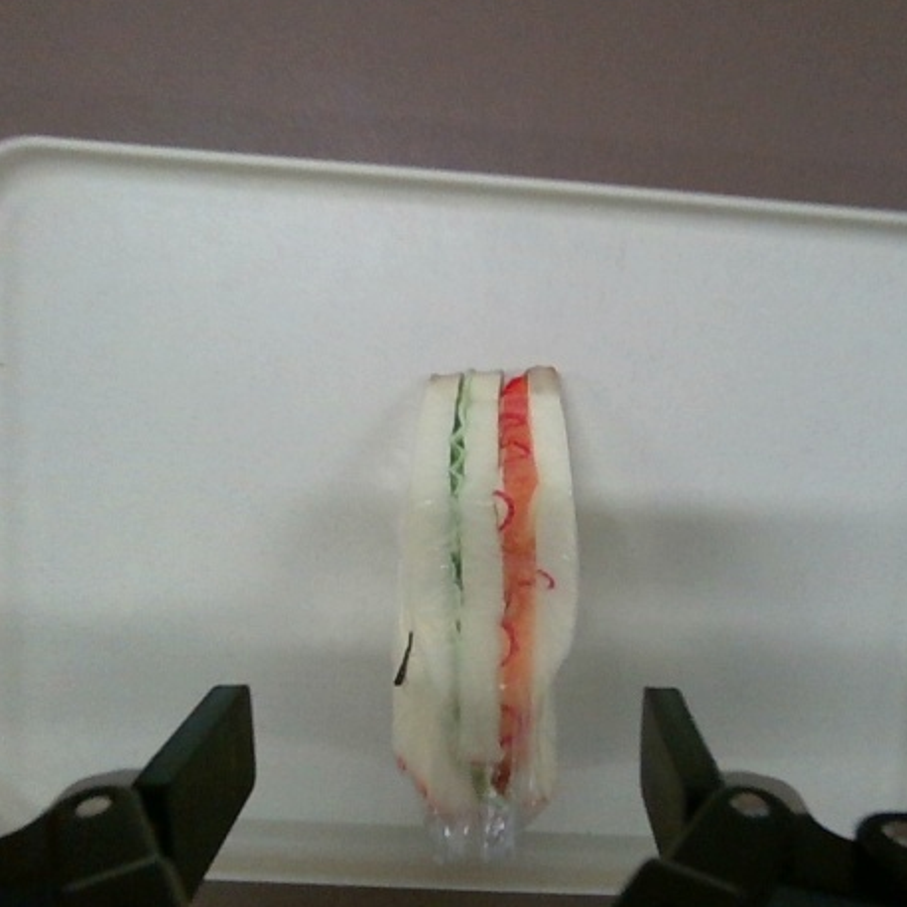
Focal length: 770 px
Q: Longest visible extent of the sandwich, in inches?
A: Around 5.9 inches long.
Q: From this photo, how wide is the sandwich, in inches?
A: The sandwich: about 2.0 inches.
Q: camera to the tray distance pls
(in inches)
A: About 10.7 inches from the camera.
